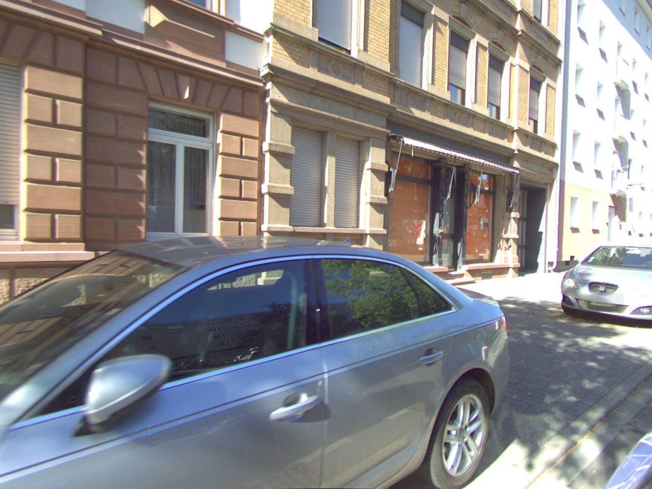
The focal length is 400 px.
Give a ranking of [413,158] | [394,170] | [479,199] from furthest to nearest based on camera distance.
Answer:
[479,199] → [413,158] → [394,170]

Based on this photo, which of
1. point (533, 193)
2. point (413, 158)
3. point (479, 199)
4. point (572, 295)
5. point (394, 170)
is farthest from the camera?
point (533, 193)

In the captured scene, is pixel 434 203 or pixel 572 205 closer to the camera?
pixel 434 203

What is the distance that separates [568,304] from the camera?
7.67m

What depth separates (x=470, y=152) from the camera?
11880 millimetres

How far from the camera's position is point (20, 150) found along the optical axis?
18.0ft

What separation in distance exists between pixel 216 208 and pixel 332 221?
267 centimetres

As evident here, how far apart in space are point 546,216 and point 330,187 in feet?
38.1

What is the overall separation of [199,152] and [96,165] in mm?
2173

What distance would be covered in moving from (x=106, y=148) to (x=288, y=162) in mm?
3213

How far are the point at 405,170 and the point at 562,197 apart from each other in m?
9.35

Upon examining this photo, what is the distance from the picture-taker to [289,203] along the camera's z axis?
26.6ft

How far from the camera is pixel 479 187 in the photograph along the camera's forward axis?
40.9ft

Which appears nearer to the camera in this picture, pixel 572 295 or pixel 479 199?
pixel 572 295

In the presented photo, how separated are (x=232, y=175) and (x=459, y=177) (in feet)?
26.3

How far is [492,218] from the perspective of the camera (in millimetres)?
14375

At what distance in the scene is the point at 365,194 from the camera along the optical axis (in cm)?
961

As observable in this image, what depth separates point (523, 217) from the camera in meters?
16.5

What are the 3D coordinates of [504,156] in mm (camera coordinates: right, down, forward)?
(6207, -2951, 14004)

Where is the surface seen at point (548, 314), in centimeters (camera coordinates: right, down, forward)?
(425, 128, 772)

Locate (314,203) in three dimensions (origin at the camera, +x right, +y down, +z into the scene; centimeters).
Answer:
(-26, -87, 889)

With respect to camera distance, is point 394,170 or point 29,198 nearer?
point 29,198

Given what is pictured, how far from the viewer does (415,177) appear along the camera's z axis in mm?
11275
